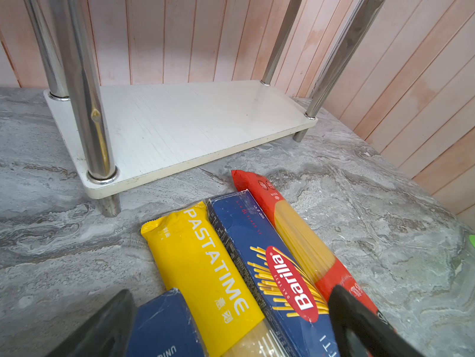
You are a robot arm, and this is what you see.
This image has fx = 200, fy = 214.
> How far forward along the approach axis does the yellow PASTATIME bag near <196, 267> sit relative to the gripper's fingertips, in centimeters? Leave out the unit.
9.6
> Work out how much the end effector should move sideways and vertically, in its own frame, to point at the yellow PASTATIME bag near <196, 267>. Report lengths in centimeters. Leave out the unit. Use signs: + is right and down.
[-3.6, 8.6]
